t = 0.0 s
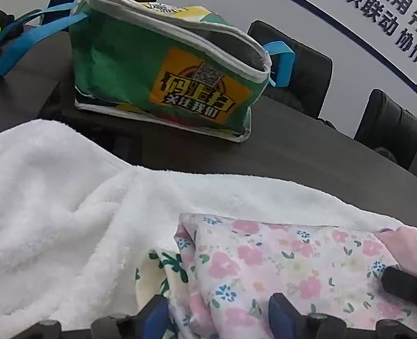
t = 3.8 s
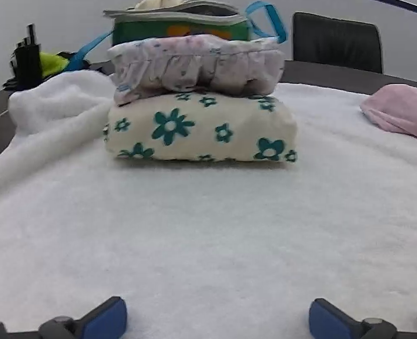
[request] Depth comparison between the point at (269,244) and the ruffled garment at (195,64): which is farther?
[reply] ruffled garment at (195,64)
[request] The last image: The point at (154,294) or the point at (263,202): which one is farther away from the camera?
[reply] point at (263,202)
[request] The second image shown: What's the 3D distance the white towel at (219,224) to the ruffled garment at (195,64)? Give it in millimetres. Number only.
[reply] 138
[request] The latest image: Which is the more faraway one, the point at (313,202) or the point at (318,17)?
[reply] point at (318,17)
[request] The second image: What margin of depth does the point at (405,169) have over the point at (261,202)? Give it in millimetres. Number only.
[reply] 61
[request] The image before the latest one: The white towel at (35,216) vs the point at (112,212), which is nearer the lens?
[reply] white towel at (35,216)
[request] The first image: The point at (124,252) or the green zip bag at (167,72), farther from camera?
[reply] green zip bag at (167,72)
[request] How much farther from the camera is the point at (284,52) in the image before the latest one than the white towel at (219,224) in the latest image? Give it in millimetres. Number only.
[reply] 300
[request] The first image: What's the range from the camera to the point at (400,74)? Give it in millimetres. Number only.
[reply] 2618
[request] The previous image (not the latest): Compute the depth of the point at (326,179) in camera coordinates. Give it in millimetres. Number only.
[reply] 576
